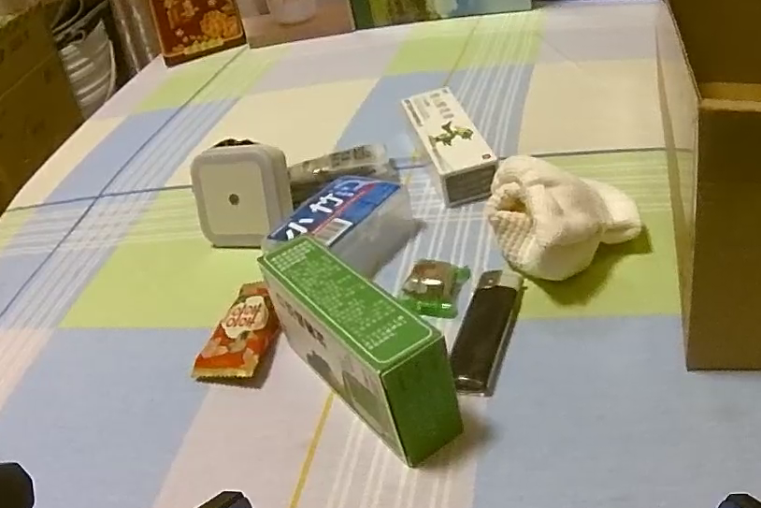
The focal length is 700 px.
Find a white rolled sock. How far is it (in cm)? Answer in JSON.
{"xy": [562, 227], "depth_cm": 33.6}
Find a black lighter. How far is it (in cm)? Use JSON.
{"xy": [484, 330], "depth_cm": 33.7}
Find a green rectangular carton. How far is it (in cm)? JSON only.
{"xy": [361, 335], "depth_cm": 27.1}
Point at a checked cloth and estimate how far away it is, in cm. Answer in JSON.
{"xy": [581, 424], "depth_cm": 29.7}
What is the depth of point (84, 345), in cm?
38.3
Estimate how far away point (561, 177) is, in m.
0.358
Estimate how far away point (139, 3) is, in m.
1.507
